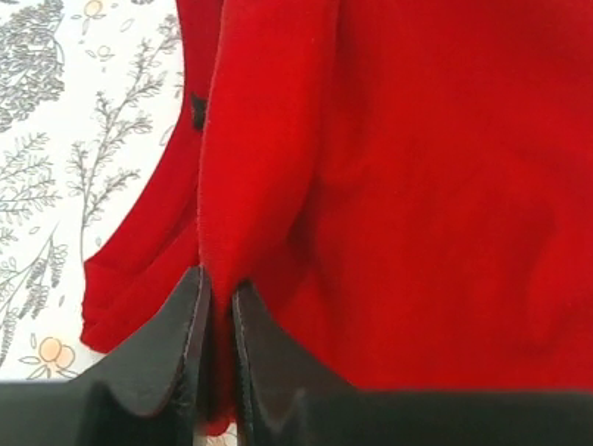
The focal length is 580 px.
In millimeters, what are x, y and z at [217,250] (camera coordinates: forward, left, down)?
(132, 18, 6)

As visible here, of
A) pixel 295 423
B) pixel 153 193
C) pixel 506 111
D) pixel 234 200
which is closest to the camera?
pixel 295 423

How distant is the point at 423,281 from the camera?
0.591 feet

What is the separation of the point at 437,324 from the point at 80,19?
0.217 m

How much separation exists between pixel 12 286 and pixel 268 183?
16.2cm

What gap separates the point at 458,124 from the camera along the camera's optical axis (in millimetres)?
200

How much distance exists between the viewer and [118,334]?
224 mm

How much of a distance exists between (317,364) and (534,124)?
5.64 inches

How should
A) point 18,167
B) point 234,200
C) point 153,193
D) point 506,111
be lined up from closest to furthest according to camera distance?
point 234,200, point 506,111, point 153,193, point 18,167

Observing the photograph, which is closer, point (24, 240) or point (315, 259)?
point (315, 259)

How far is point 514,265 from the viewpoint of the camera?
185mm

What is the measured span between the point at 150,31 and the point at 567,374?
215 mm

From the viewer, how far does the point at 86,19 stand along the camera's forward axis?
27.0cm

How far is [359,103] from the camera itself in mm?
194

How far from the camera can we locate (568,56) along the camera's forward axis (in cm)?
20.2

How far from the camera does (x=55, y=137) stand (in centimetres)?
25.8

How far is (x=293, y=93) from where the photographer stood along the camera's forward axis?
0.148 m

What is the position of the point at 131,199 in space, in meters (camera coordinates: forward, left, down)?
(0.245, 0.072, -0.010)

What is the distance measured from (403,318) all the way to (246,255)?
6.5 centimetres

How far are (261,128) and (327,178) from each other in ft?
0.153

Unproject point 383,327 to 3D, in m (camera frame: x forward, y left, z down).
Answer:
(0.176, -0.025, 0.031)

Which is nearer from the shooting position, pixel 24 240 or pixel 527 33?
pixel 527 33
